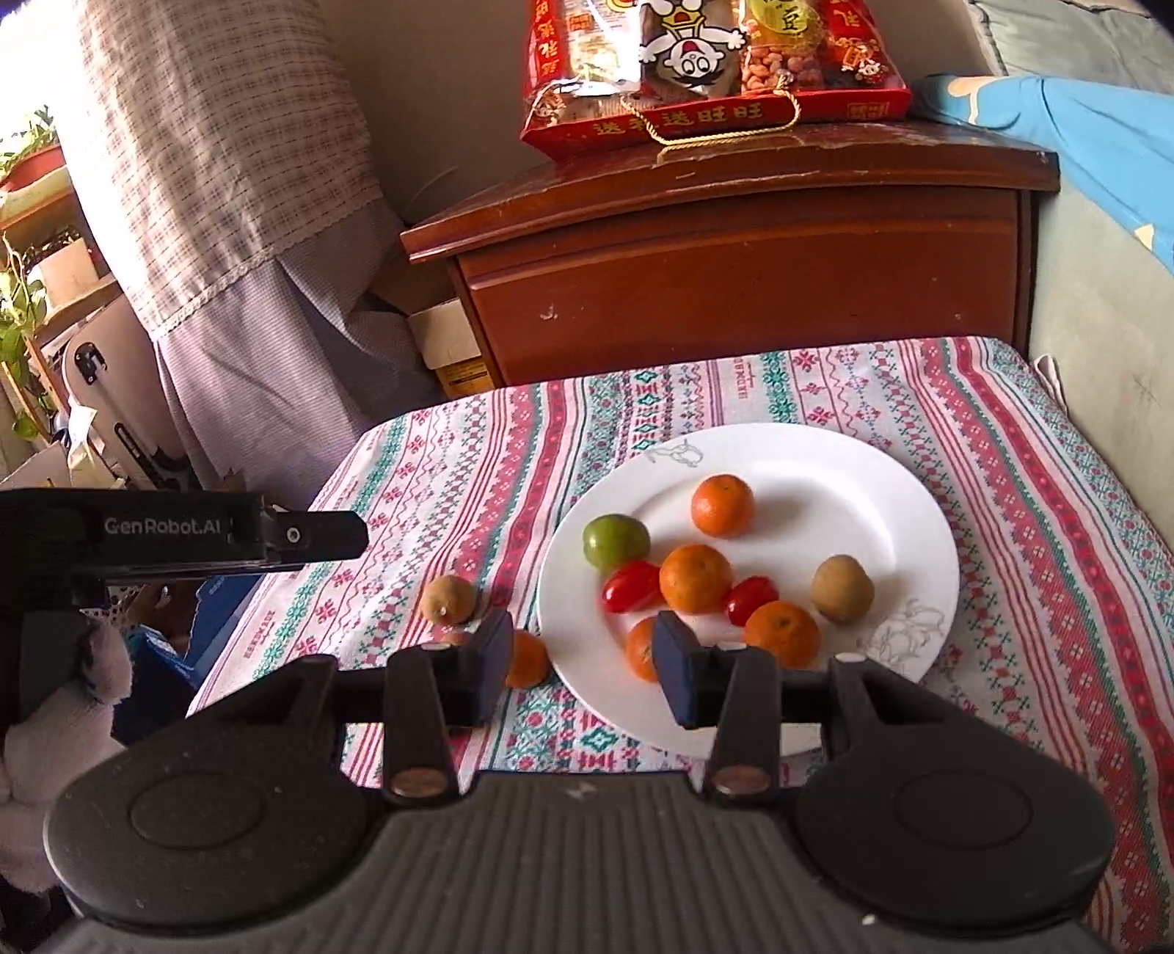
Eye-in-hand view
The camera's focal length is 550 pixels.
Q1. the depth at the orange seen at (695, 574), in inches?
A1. 9.2 in

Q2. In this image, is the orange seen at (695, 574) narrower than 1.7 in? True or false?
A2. True

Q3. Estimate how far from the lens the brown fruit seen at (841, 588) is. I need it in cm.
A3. 20.6 cm

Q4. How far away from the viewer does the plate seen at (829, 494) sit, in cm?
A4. 27.7 cm

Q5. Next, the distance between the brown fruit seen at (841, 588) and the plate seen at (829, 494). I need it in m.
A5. 0.085 m

